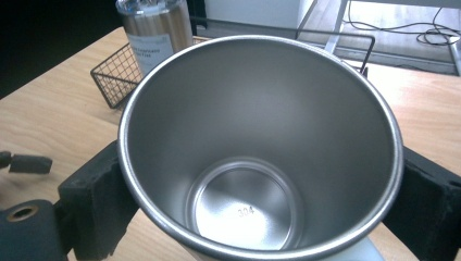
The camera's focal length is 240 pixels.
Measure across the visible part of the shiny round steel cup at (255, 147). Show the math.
Actual size ≈ 8.0 cm
Endpoints: (119, 147), (402, 147)
Size in pixels = 402 - 119 = 283 px
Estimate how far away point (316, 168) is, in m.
0.101
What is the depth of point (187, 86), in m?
0.094
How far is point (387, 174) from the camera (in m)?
0.066
